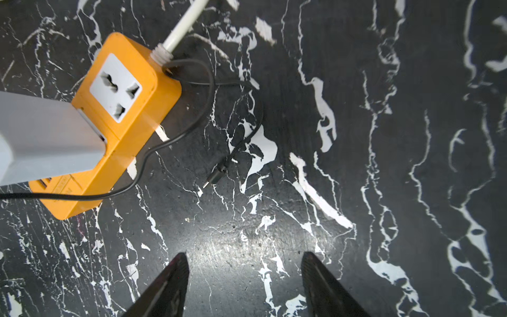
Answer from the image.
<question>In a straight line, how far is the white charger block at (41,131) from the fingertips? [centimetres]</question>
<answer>14.2</answer>
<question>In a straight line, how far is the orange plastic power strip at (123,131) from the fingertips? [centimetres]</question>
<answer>12.7</answer>
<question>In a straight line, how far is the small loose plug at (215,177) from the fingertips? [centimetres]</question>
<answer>7.7</answer>
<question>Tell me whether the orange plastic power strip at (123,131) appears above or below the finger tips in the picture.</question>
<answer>above</answer>
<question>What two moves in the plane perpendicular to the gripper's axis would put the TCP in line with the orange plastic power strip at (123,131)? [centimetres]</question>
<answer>9.7 to the left; 4.5 up</answer>
